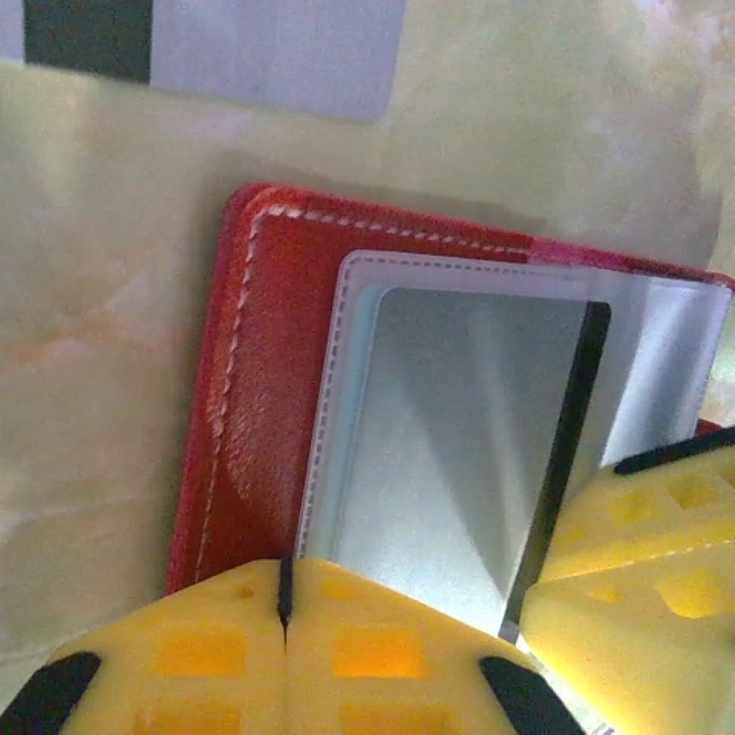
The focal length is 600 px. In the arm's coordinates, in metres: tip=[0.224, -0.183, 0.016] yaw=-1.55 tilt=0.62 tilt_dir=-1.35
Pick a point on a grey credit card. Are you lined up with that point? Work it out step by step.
Grey credit card: at (319, 57)
Spot straight below the gripper: (287, 555)
Gap right in the image ≈ 0.007 m
Gap up in the image ≈ 0.072 m
Image right, in the arm's axes = (cos(yaw), sin(yaw)) = (cos(-1.55), sin(-1.55)) = (0.021, -1.000)
Image up, in the arm's axes = (-sin(yaw), cos(yaw)) = (1.000, 0.021)
Move = gap right × image right + gap up × image up = 0.007 × (0.021, -1.000) + 0.072 × (1.000, 0.021) = (0.072, -0.005) m
Target = tip + move = (0.224, -0.183) + (0.072, -0.005) = (0.296, -0.188) m
Length of the move = √(0.072² + (-0.005)²) = 0.072 m
Lined up (within 0.02 m)? 0.072 ≥ 0.02, so no
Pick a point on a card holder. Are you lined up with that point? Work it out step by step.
Card holder: at (288, 241)
Spot straight below the gripper: (287, 555)
Gap right in the image ≈ 0.000 m
Gap up in the image ≈ 0.050 m
Image right, in the arm's axes = (cos(yaw), sin(yaw)) = (cos(-1.55), sin(-1.55)) = (0.021, -1.000)
Image up, in the arm's axes = (-sin(yaw), cos(yaw)) = (1.000, 0.021)
Move = gap right × image right + gap up × image up = 0.000 × (0.021, -1.000) + 0.050 × (1.000, 0.021) = (0.050, 0.001) m
Target = tip + move = (0.224, -0.183) + (0.050, 0.001) = (0.274, -0.182) m
Length of the move = √(0.050² + 0.001²) = 0.050 m
Lined up (within 0.02 m)? 0.050 ≥ 0.02, so no
